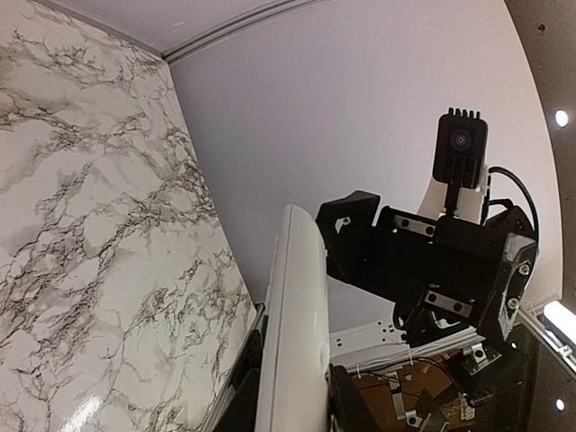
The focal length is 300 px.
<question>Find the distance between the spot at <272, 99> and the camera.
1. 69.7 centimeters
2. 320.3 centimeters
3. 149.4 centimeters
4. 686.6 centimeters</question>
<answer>1</answer>
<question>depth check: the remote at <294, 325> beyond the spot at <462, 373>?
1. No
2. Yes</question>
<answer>1</answer>
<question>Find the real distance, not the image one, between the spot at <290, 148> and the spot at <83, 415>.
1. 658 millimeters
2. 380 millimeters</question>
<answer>1</answer>
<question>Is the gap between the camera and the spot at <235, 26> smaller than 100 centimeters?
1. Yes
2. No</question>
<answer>1</answer>
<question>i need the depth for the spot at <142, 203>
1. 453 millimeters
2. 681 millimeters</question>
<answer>1</answer>
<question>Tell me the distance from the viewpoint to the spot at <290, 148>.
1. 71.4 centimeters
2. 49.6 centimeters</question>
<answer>1</answer>
